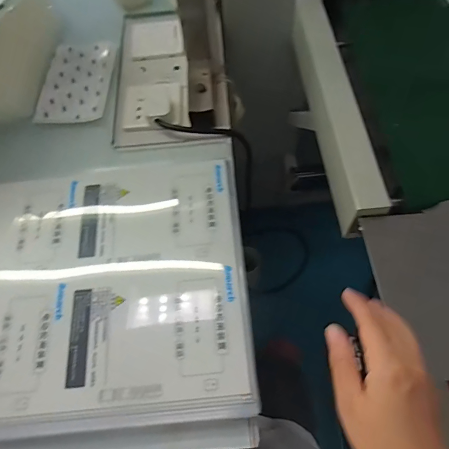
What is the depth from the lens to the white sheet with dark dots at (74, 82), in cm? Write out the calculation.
Edge pixels: (33, 121), (115, 45)
Physical size across the line of sight ~ 17.7 cm
Size in pixels = sqrt((115 - 33)**2 + (121 - 45)**2) = 112 px
Focal length ~ 370 px
Distance from the camera = focal length * physical size / size in pixels = 370 * 17.7 / 112 = 58.5 cm
